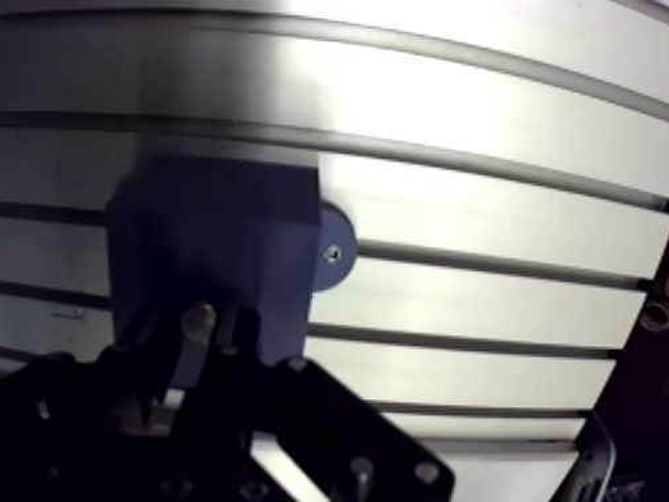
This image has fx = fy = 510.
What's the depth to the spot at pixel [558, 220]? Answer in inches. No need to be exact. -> The spot at pixel [558, 220] sits about 10 in away.
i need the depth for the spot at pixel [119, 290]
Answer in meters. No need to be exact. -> Roughly 0.17 m from the viewpoint.
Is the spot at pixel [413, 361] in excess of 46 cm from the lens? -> no
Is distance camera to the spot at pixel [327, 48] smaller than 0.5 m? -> yes
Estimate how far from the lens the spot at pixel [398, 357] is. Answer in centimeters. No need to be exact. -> Roughly 28 cm from the viewpoint.
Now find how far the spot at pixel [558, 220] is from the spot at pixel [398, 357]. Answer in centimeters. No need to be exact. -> It comes to 11 cm.
